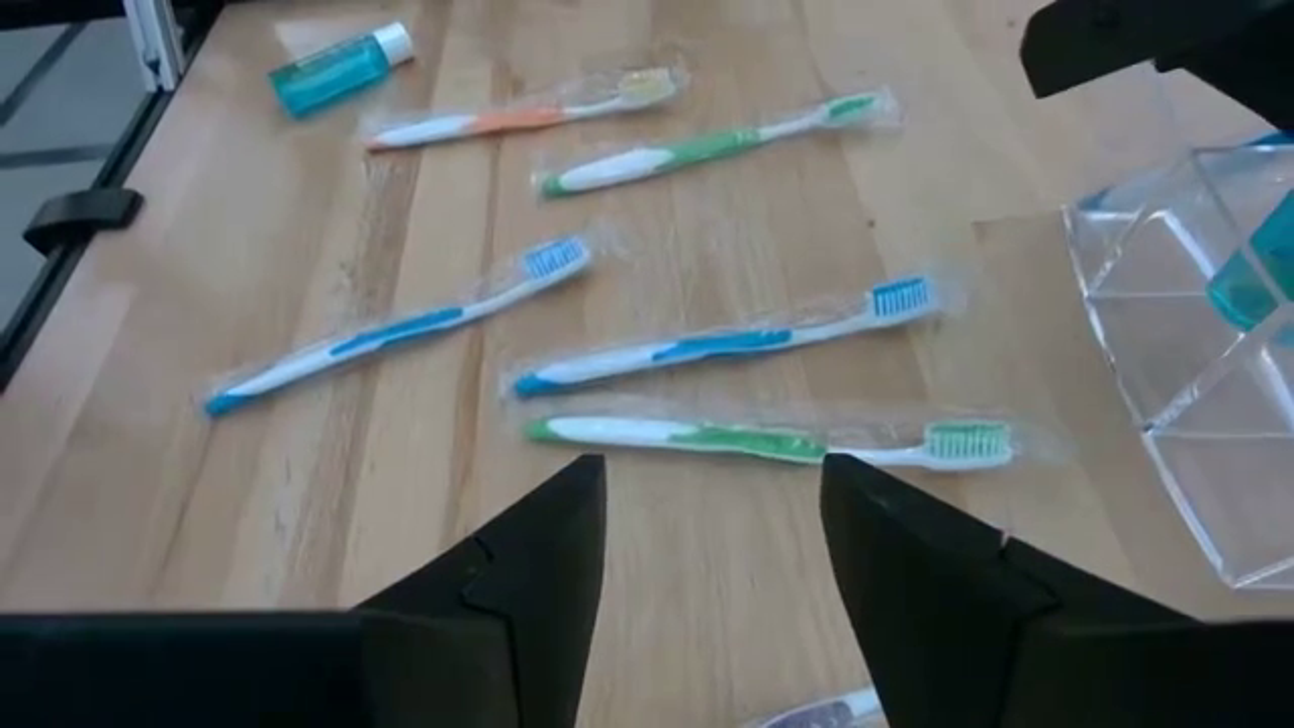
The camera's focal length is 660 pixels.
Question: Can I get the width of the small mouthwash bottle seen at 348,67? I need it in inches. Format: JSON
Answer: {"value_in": 1.3}

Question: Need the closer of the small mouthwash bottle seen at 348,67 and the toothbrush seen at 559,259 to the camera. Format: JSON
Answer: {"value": "toothbrush"}

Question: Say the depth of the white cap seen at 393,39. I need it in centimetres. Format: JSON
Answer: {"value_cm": 41.7}

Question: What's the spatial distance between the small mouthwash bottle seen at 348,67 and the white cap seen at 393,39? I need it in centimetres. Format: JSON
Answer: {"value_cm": 3.5}

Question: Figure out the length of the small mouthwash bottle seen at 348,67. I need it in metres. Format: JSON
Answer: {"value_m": 0.089}

